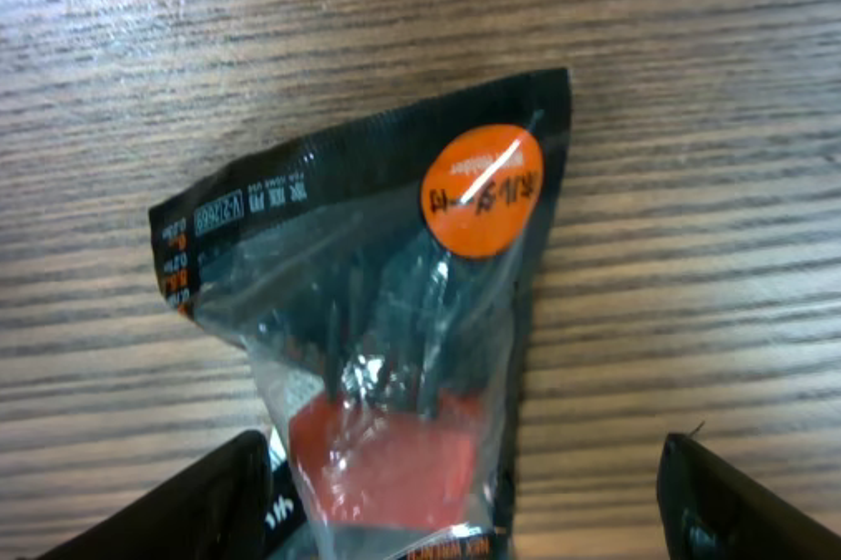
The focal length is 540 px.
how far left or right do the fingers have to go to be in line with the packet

17 mm to the left, more or less.

